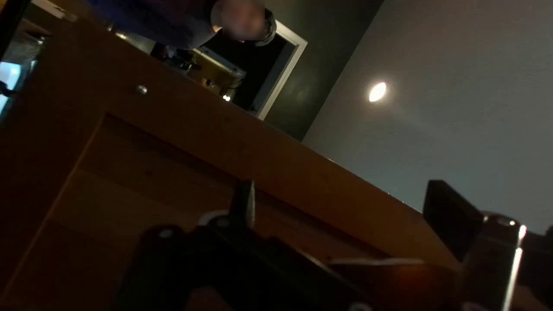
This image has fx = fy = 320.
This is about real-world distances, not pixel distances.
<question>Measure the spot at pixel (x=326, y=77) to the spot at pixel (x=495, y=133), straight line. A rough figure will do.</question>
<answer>~1.9 meters</answer>
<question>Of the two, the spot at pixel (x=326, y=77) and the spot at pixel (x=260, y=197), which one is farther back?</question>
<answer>the spot at pixel (x=326, y=77)</answer>
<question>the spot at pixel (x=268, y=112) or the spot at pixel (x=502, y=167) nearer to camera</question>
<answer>the spot at pixel (x=502, y=167)</answer>
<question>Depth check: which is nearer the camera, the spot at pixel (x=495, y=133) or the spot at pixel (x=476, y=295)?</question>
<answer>the spot at pixel (x=476, y=295)</answer>
